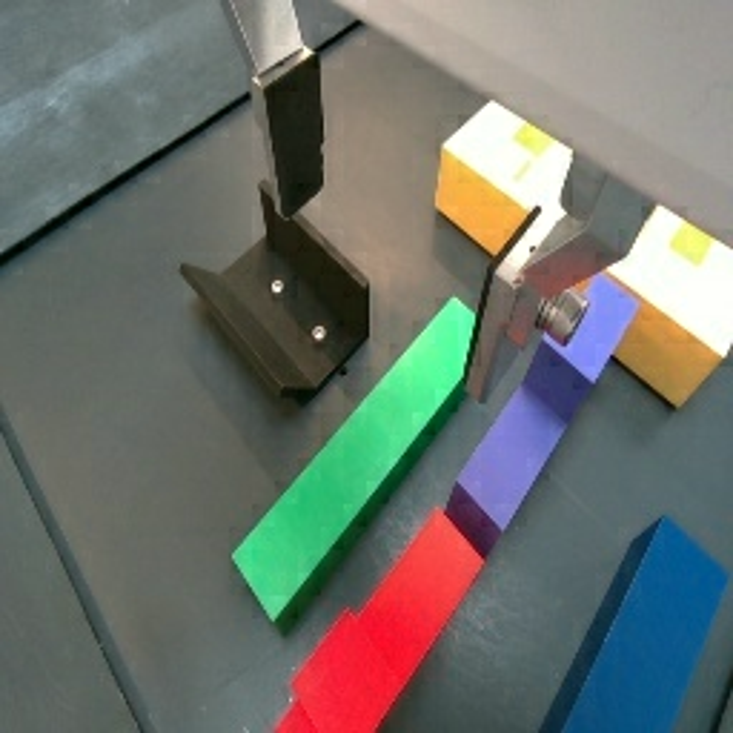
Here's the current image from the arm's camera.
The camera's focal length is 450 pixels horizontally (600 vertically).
estimated depth of the fixture at x=282, y=310: 35.8 centimeters
estimated depth of the point at x=299, y=405: 33.0 centimeters
estimated depth of the point at x=542, y=536: 28.9 centimeters
estimated depth of the point at x=356, y=339: 34.7 centimeters
estimated depth of the point at x=568, y=568: 28.0 centimeters
estimated depth of the point at x=64, y=554: 28.6 centimeters
